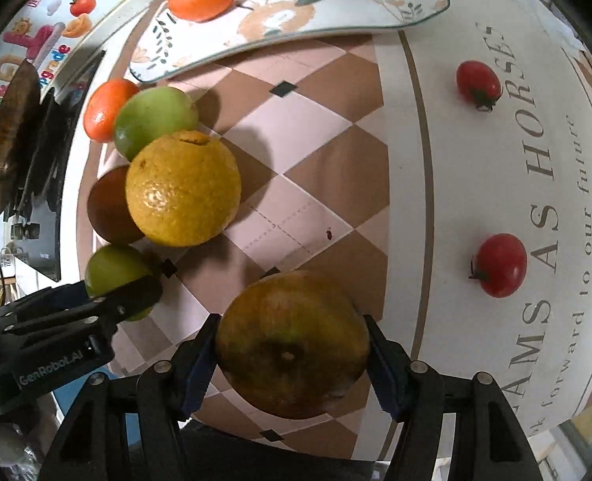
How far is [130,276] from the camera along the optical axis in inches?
5.14

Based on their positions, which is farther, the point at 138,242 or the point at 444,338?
the point at 138,242

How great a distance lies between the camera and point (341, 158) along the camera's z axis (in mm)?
131

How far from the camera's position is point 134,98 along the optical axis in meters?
0.113

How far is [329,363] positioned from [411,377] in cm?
2.9

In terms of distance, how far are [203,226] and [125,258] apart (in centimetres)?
7.3

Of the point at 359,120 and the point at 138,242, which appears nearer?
the point at 359,120

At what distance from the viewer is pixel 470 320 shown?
0.111 meters

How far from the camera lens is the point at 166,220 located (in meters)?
0.103

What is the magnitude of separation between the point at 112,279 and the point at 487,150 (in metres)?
0.249

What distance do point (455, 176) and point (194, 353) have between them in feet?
0.502

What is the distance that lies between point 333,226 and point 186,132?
0.093 meters

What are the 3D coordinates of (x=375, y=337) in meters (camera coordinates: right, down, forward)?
(0.031, 0.037, 0.085)

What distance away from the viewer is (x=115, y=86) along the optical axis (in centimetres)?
13.5

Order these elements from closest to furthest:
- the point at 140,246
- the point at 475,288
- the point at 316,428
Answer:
the point at 475,288, the point at 316,428, the point at 140,246

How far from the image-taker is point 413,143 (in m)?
0.120

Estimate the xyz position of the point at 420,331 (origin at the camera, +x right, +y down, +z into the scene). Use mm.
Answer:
(72, 51, 120)

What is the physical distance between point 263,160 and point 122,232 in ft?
0.340

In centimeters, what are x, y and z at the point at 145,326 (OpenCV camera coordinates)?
(-13.2, 7.4, 17.4)

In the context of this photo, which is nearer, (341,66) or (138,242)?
(341,66)

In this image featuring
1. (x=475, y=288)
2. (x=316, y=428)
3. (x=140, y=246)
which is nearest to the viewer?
(x=475, y=288)

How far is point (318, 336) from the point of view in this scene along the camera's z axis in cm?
6.6

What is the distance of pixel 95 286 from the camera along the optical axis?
0.119 meters
